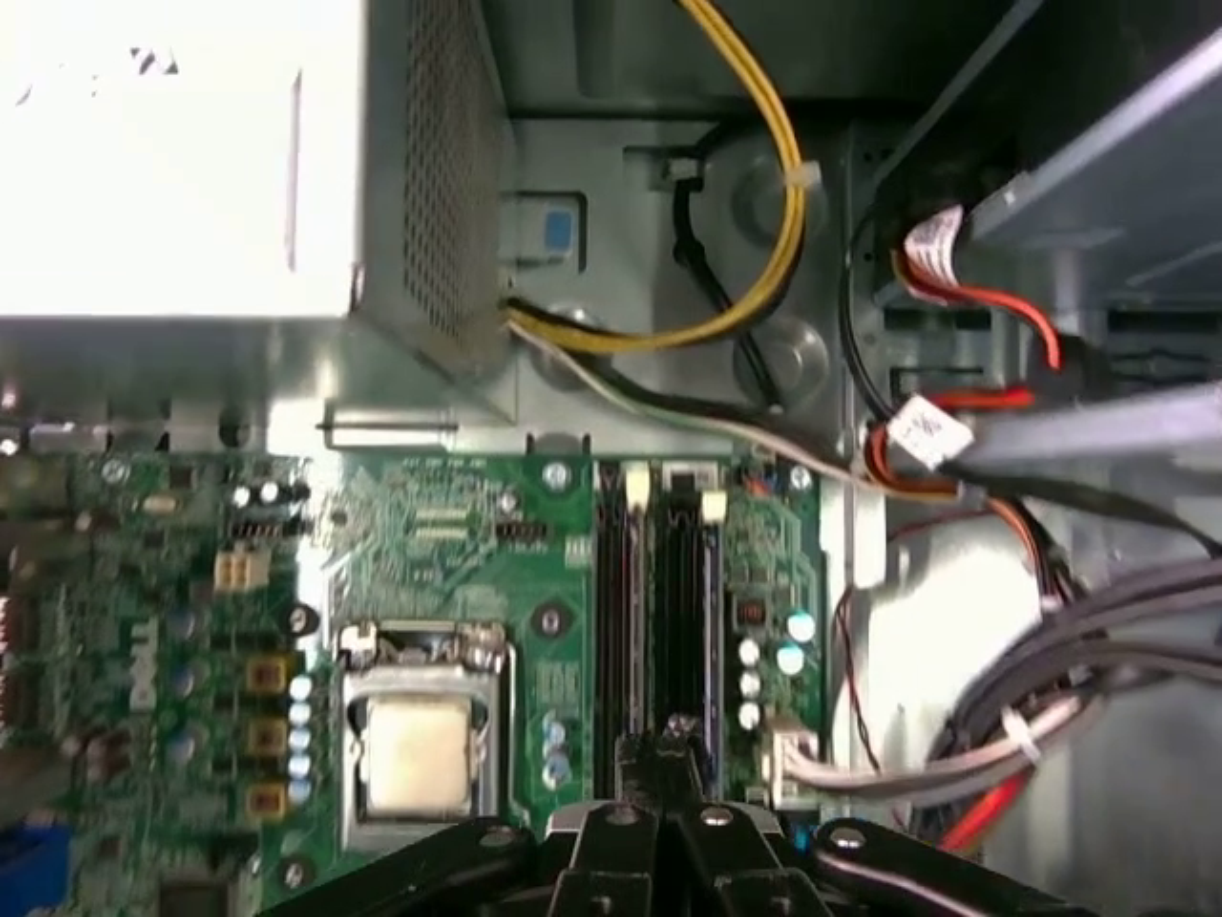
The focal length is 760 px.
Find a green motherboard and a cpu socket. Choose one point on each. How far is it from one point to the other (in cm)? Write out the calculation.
Green motherboard: at (294, 663), depth: about 22.3 cm
Cpu socket: at (426, 688), depth: about 22.0 cm
Difference across the image: about 4.0 cm
Depth difference = 22.3 - 22.0 = 0.3 cm
Straight-line distance = sqrt(difference across the image^2 + depth difference^2) = sqrt(4.0^2 + 0.3^2) = 4.0 cm
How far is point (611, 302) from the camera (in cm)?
24.1
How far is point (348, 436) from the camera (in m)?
0.232
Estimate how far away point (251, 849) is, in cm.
22.3
